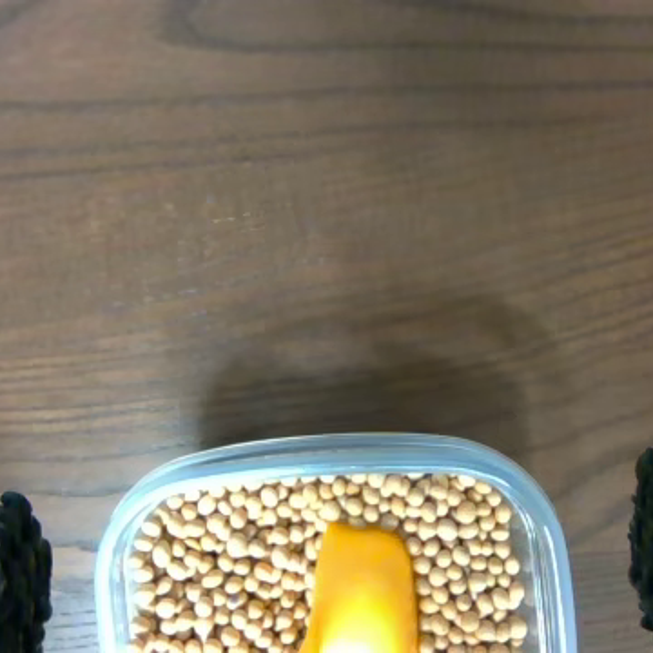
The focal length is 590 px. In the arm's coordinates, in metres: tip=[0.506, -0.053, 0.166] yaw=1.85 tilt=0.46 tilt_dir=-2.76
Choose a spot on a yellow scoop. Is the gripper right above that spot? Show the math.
Yellow scoop: at (361, 623)
Where the gripper would land: (333, 434)
Gap right in the image ≈ 0.010 m
Gap up in the image ≈ -0.057 m
Image right, in the arm's axes = (cos(yaw), sin(yaw)) = (cos(1.85), sin(1.85)) = (-0.276, 0.961)
Image up, in the arm's axes = (-sin(yaw), cos(yaw)) = (-0.961, -0.276)
Move = gap right * image right + gap up * image up = 0.010 * (-0.276, 0.961) + (-0.057) * (-0.961, -0.276) = (0.052, 0.025) m
Goal = tip + move = (0.506, -0.053) + (0.052, 0.025) = (0.558, -0.028) m
Length of the move = sqrt(0.052^2 + 0.025^2) = 0.058 m
Lined up (within 0.02 m)? 0.058 >= 0.02, so no
